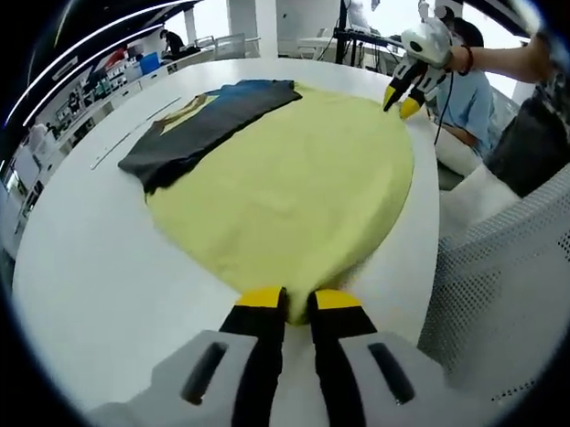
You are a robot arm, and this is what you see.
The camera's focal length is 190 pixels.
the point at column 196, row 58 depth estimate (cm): 191.1
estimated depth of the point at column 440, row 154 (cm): 65.4
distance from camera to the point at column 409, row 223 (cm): 14.8
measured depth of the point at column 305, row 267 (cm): 13.3
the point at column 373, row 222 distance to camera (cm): 14.8
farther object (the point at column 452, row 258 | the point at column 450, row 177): point at column 450, row 177
